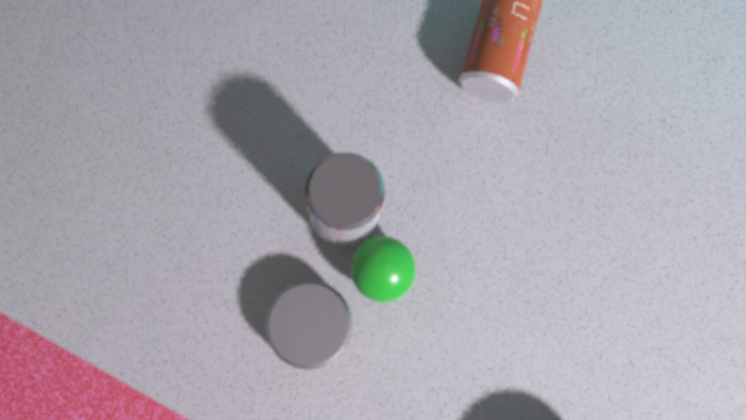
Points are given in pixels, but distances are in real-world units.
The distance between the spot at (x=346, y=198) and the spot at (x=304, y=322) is 0.137 metres.
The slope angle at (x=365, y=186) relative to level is 0°.
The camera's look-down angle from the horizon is 79°.
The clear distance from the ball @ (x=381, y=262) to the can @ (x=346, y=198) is 0.006 metres.
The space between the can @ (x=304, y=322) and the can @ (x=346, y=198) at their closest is 0.043 metres.
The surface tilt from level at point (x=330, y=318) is 0°.
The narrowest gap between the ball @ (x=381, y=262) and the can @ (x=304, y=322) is 0.016 metres.
